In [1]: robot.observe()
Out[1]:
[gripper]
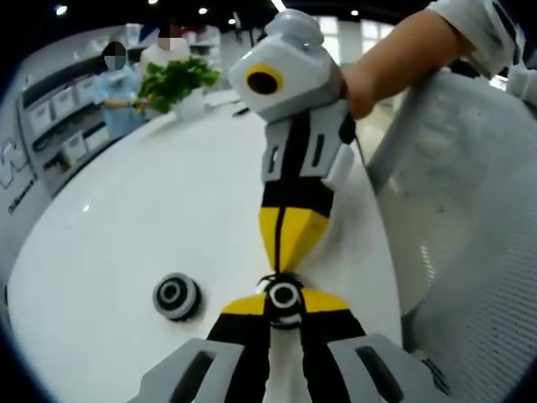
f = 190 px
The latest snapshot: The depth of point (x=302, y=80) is 10 centimeters.
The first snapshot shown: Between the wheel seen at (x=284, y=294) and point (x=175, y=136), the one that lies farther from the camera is point (x=175, y=136).
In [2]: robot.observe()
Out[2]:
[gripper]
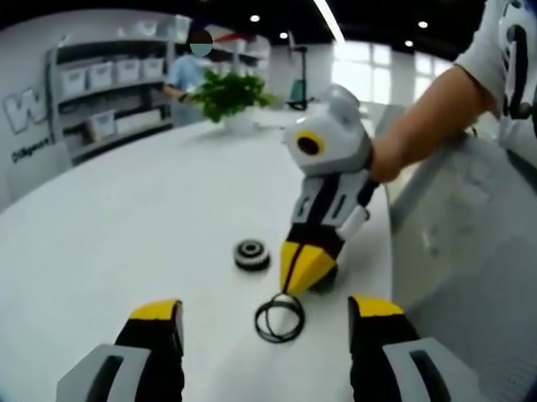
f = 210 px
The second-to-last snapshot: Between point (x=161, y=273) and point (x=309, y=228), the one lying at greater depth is point (x=161, y=273).
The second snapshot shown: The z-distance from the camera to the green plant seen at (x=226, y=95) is 78 centimeters.
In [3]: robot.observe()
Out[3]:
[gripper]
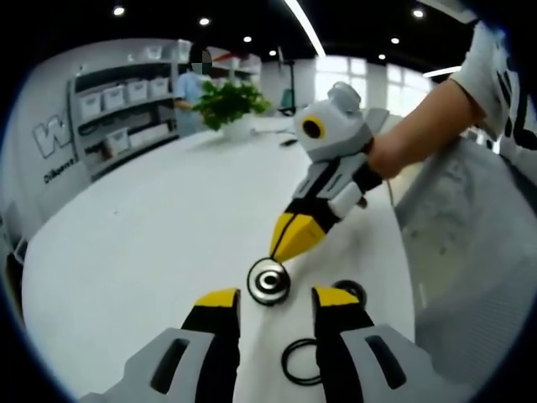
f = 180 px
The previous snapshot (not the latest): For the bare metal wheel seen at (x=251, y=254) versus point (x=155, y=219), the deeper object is point (x=155, y=219).
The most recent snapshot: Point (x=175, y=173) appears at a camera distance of 50 centimeters.
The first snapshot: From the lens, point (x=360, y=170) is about 26 centimeters away.
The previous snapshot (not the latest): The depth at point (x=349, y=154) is 18 centimeters.
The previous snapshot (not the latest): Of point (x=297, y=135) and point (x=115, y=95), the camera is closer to point (x=297, y=135).
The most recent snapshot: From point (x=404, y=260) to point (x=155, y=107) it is 312 centimeters.
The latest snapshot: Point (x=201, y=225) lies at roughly 28 centimeters from the camera.
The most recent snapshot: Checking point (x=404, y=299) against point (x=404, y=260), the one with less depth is point (x=404, y=299).
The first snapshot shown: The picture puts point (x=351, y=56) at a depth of 343 centimeters.
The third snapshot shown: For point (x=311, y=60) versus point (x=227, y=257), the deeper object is point (x=311, y=60).
